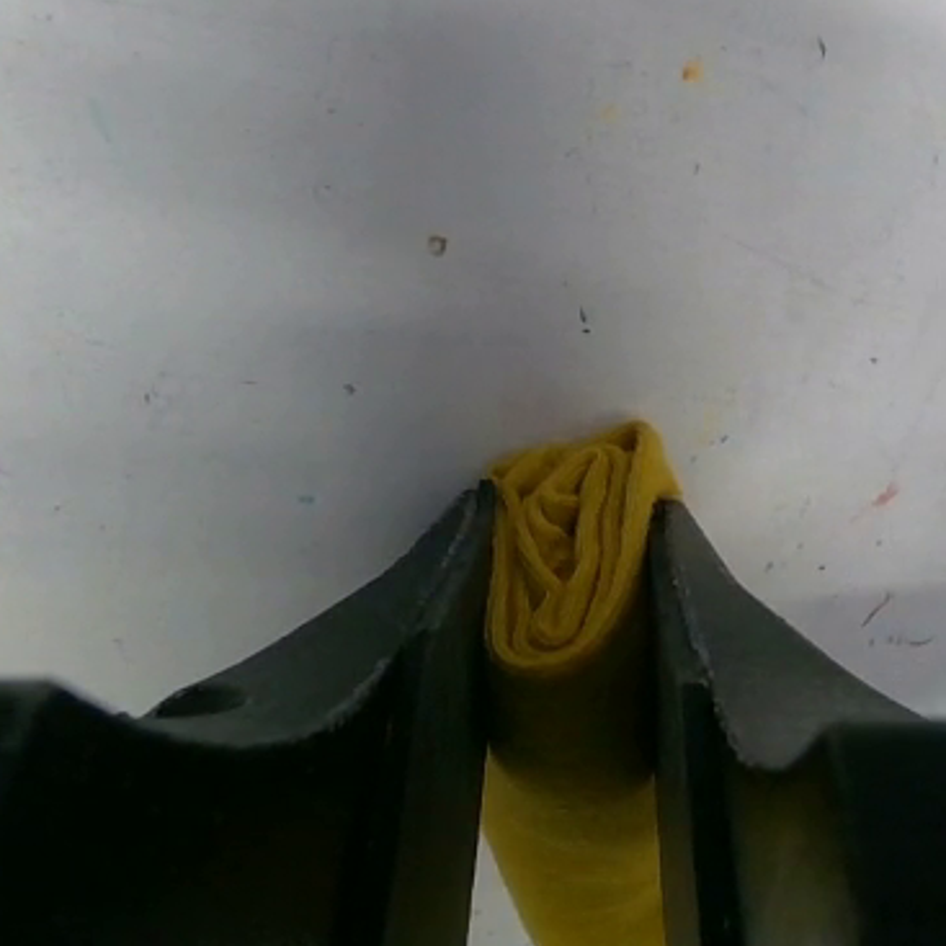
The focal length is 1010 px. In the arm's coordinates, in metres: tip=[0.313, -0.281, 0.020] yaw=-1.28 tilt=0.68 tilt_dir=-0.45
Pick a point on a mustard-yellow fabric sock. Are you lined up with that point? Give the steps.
Mustard-yellow fabric sock: pixel (565, 625)
Where the gripper would land if it went straight down: (577, 518)
Error right in the picture ≈ -0.012 m
Error up in the picture ≈ -0.001 m
Picture right, in the arm's axes = (cos(yaw), sin(yaw)) = (cos(-1.28), sin(-1.28)) = (0.287, -0.958)
Picture up, in the arm's axes = (-sin(yaw), cos(yaw)) = (0.958, 0.287)
Move = error right × picture right + error up × picture up = -0.012 × (0.287, -0.958) + (-0.001) × (0.958, 0.287) = (-0.004, 0.011) m
Target = tip + move = (0.313, -0.281) + (-0.004, 0.011) = (0.309, -0.270) m
Length of the move = √((-0.004)² + 0.011²) = 0.012 m
Lined up (within 0.02 m)? 0.012 < 0.02, so yes
